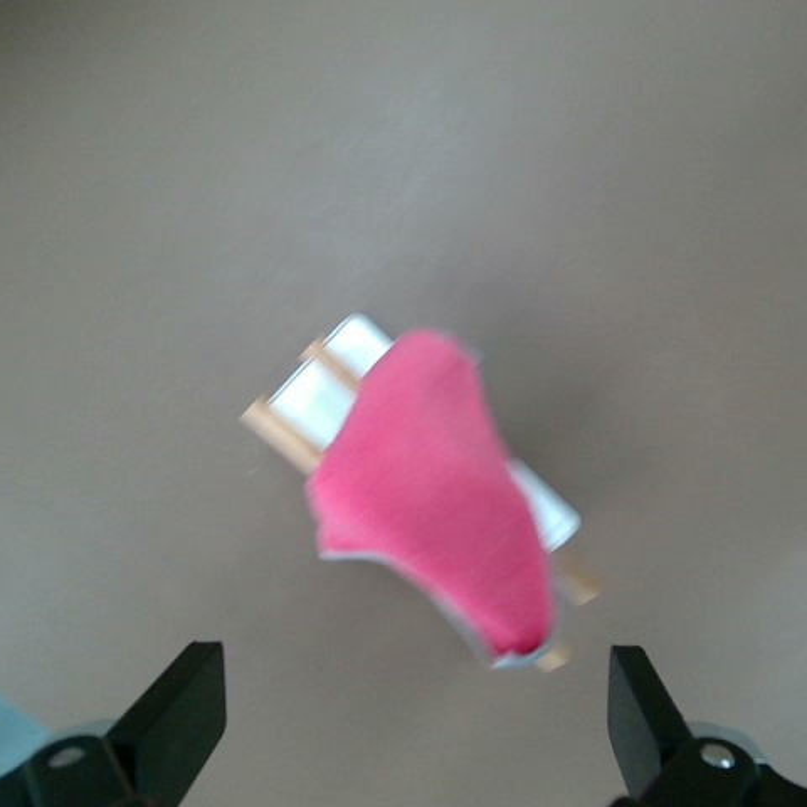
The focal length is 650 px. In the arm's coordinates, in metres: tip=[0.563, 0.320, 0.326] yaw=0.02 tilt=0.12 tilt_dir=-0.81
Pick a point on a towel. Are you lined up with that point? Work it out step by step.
Towel: at (432, 505)
Spot straight below the gripper: (415, 465)
Offset right in the picture ≈ 0.009 m
Offset up in the picture ≈ -0.020 m
Picture right, in the arm's axes = (cos(yaw), sin(yaw)) = (cos(0.02), sin(0.02)) = (1.000, 0.020)
Picture up, in the arm's axes = (-sin(yaw), cos(yaw)) = (-0.020, 1.000)
Move = offset right × picture right + offset up × picture up = 0.009 × (1.000, 0.020) + (-0.020) × (-0.020, 1.000) = (0.009, -0.020) m
New position = tip + move = (0.563, 0.320) + (0.009, -0.020) = (0.572, 0.300) m
Distance to move = √(0.009² + (-0.020)²) = 0.022 m
Lined up (within 0.02 m)? 0.022 ≥ 0.02, so no
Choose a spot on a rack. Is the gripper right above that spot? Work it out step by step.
Rack: at (338, 374)
Spot straight below the gripper: (415, 465)
Offset right in the picture ≈ -0.056 m
Offset up in the picture ≈ 0.032 m
Picture right, in the arm's axes = (cos(yaw), sin(yaw)) = (cos(0.02), sin(0.02)) = (1.000, 0.020)
Picture up, in the arm's axes = (-sin(yaw), cos(yaw)) = (-0.020, 1.000)
Move = offset right × picture right + offset up × picture up = -0.056 × (1.000, 0.020) + 0.032 × (-0.020, 1.000) = (-0.057, 0.031) m
New position = tip + move = (0.563, 0.320) + (-0.057, 0.031) = (0.506, 0.351) m
Distance to move = √((-0.057)² + 0.031²) = 0.065 m
Lined up (within 0.02 m)? 0.065 ≥ 0.02, so no
